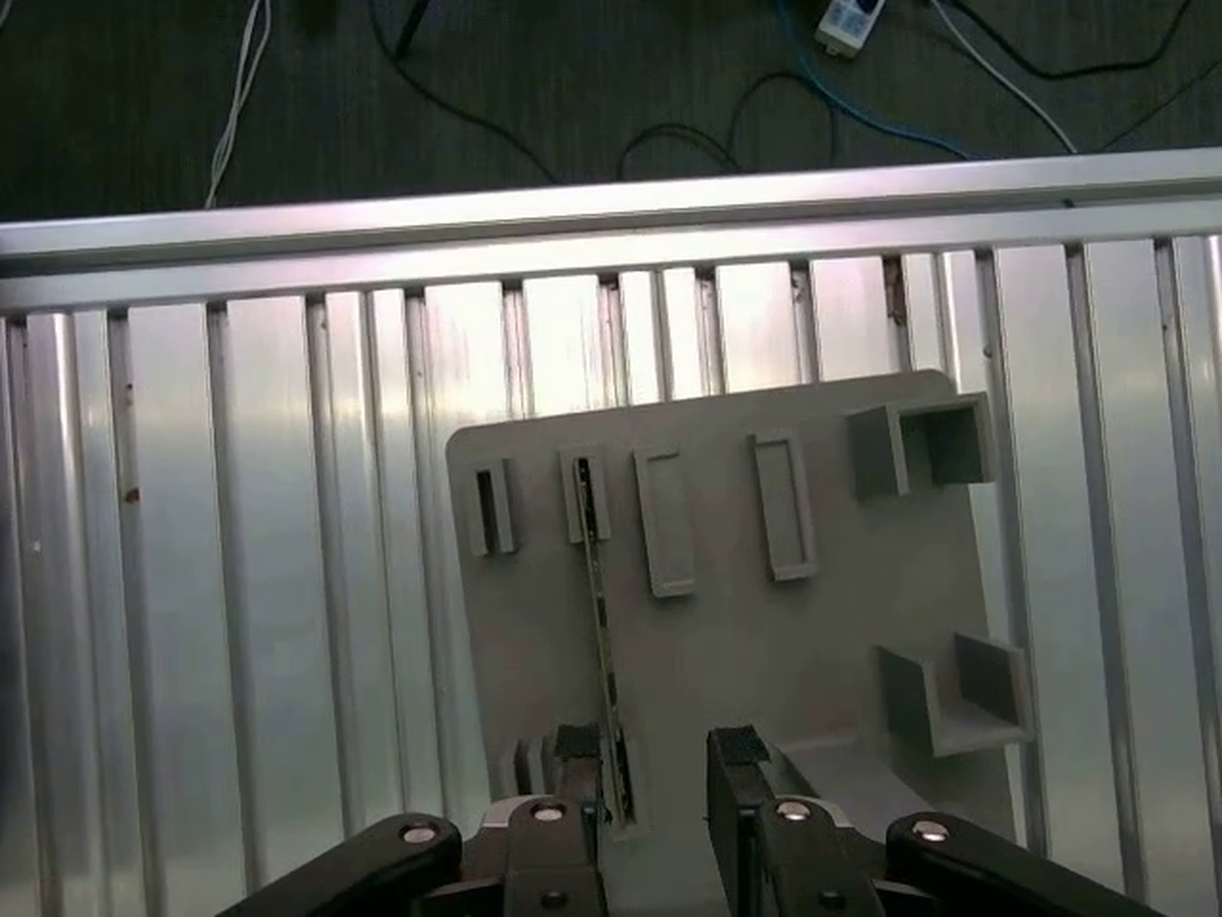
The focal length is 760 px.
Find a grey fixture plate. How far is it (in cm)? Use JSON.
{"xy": [760, 581], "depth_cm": 30.0}
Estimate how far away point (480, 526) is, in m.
0.277
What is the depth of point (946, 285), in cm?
31.7
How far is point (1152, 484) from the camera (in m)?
0.317
